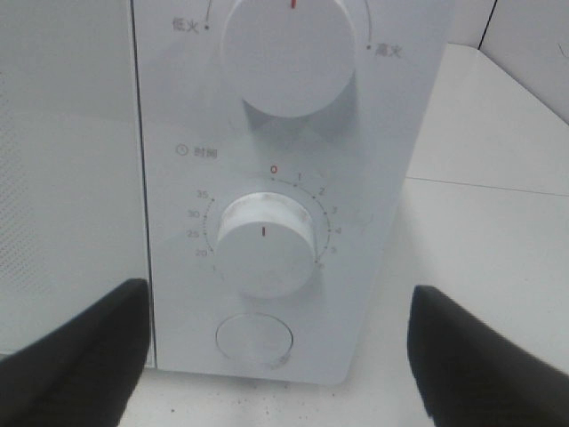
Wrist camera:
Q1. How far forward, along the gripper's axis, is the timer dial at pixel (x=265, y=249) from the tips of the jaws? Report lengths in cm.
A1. 4.3

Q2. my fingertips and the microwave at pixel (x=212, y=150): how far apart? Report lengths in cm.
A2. 7.1

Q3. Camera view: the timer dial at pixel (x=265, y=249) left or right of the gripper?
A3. left

